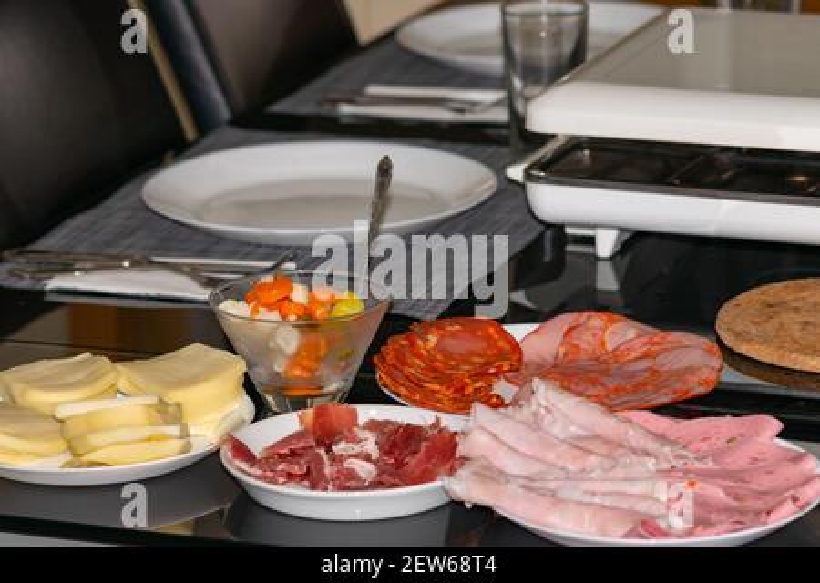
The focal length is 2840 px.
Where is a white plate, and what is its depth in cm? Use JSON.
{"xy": [314, 190], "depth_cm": 227.3}
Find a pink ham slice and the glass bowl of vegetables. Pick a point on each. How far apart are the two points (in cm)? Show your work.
Pink ham slice: pixel (538, 503), depth: about 158.5 cm
Glass bowl of vegetables: pixel (301, 332), depth: about 172.7 cm
Difference across the image: about 16.6 cm
Depth difference = 172.7 - 158.5 = 14.2 cm
Distance = sqrt(difference across the image^2 + depth difference^2) = sqrt(16.6^2 + 14.2^2) = 21.8 cm
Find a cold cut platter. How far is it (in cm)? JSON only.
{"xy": [547, 356], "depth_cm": 183.3}
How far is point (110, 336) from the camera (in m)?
1.93
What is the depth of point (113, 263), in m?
2.02
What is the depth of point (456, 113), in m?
2.47
